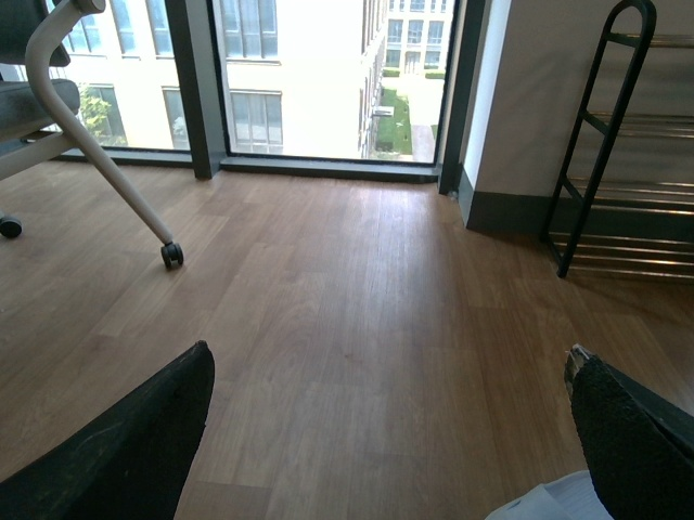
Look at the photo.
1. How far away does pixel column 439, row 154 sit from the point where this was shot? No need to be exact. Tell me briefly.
The camera is separated from pixel column 439, row 154 by 153 centimetres.
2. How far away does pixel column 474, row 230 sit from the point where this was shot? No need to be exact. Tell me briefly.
The camera is separated from pixel column 474, row 230 by 120 centimetres.
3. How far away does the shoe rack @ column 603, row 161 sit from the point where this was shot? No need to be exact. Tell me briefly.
The camera is separated from the shoe rack @ column 603, row 161 by 85 centimetres.
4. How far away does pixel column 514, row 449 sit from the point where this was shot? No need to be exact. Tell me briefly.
The camera is separated from pixel column 514, row 449 by 61 centimetres.
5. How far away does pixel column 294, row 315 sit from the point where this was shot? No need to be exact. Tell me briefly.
The camera is separated from pixel column 294, row 315 by 84 centimetres.
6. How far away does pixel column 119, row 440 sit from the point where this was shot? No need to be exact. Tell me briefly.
The camera is separated from pixel column 119, row 440 by 7 centimetres.
